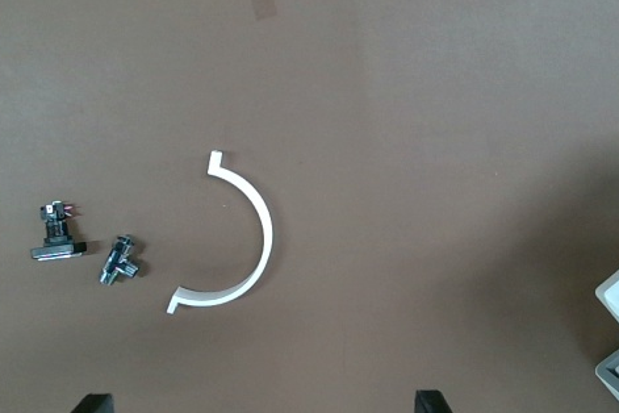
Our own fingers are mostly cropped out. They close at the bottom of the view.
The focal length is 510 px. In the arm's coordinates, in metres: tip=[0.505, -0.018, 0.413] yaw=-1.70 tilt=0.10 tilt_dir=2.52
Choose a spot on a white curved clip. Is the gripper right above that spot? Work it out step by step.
White curved clip: pixel (188, 297)
Spot straight below the gripper: (307, 201)
Offset right in the image ≈ -0.138 m
Offset up in the image ≈ -0.109 m
Image right, in the arm's axes = (cos(yaw), sin(yaw)) = (cos(-1.70), sin(-1.70)) = (-0.129, -0.992)
Image up, in the arm's axes = (-sin(yaw), cos(yaw)) = (0.992, -0.129)
Move = offset right × image right + offset up × image up = -0.138 × (-0.129, -0.992) + (-0.109) × (0.992, -0.129) = (-0.090, 0.151) m
Goal = tip + move = (0.505, -0.018) + (-0.090, 0.151) = (0.415, 0.133) m
Length of the move = √((-0.090)² + 0.151²) = 0.176 m
Lined up (within 0.02 m)? 0.176 ≥ 0.02, so no
